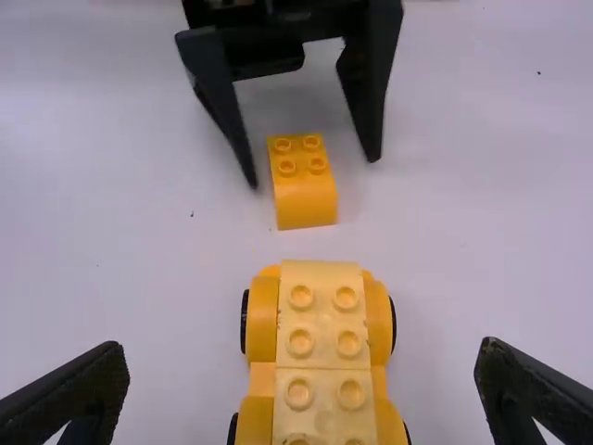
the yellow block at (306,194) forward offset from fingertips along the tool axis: 4 in
